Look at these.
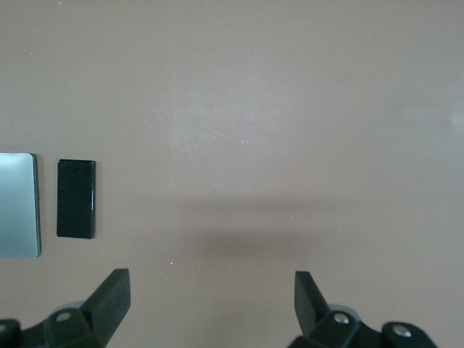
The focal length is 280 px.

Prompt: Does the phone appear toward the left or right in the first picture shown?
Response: left

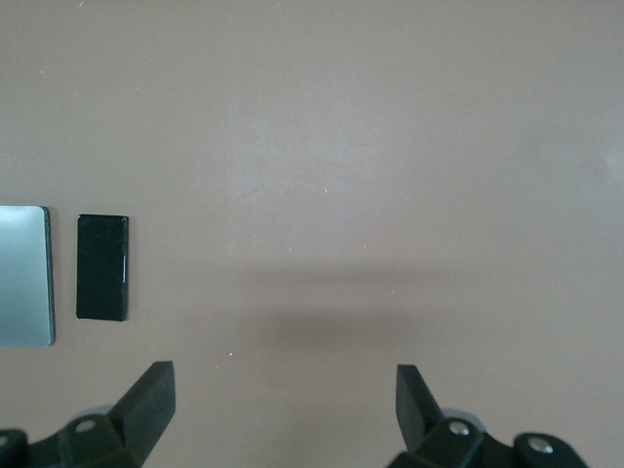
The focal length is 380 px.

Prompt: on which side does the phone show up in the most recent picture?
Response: left

